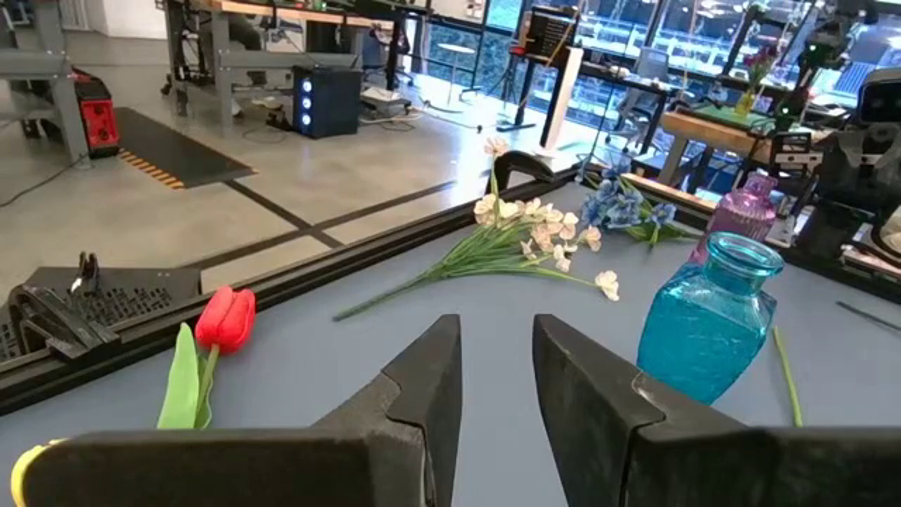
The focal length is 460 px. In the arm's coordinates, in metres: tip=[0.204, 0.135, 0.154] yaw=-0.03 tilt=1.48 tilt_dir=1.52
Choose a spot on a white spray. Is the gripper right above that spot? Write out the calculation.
White spray: at (528, 231)
Going straight down, the gripper lands: below the image
Error right in the image ≈ 0.095 m
Error up in the image ≈ 0.391 m
Image right, in the arm's axes = (cos(yaw), sin(yaw)) = (cos(-0.03), sin(-0.03)) = (1.000, -0.030)
Image up, in the arm's axes = (-sin(yaw), cos(yaw)) = (0.030, 1.000)
Move = error right × image right + error up × image up = 0.095 × (1.000, -0.030) + 0.391 × (0.030, 1.000) = (0.107, 0.388) m
Target = tip + move = (0.204, 0.135) + (0.107, 0.388) = (0.311, 0.523) m
Distance to move = √(0.107² + 0.388²) = 0.402 m
Lined up (within 0.02 m)? 0.402 ≥ 0.02, so no
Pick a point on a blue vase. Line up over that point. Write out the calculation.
Blue vase: at (704, 331)
Going straight down, the gripper lands: below the image
Error right in the image ≈ 0.167 m
Error up in the image ≈ 0.152 m
Image right, in the arm's axes = (cos(yaw), sin(yaw)) = (cos(-0.03), sin(-0.03)) = (1.000, -0.030)
Image up, in the arm's axes = (-sin(yaw), cos(yaw)) = (0.030, 1.000)
Move = error right × image right + error up × image up = 0.167 × (1.000, -0.030) + 0.152 × (0.030, 1.000) = (0.172, 0.147) m
Target = tip + move = (0.204, 0.135) + (0.172, 0.147) = (0.376, 0.282) m
Distance to move = √(0.172² + 0.147²) = 0.226 m
Already lined up (within 0.02 m)? 0.226 ≥ 0.02, so no
